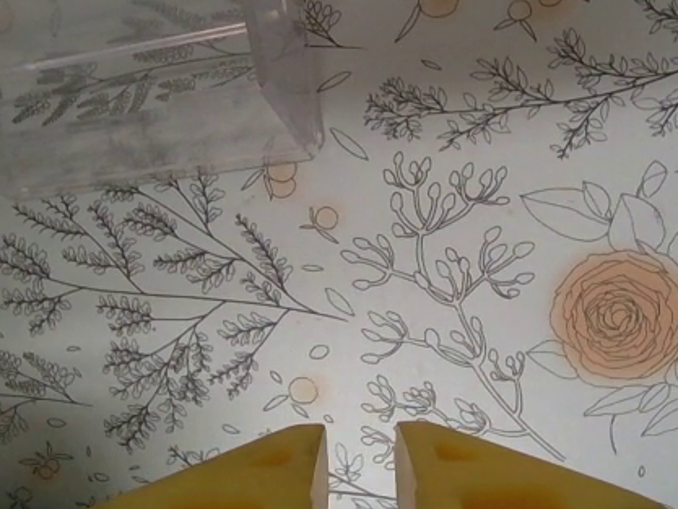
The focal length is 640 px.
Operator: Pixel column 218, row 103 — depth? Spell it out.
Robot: Nineteen centimetres
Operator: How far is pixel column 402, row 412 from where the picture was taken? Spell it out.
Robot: Twenty centimetres
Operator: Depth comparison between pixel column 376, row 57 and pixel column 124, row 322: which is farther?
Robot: Pixel column 124, row 322
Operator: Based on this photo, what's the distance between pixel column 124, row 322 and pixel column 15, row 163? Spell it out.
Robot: Six centimetres
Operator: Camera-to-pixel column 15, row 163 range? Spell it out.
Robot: Twenty centimetres
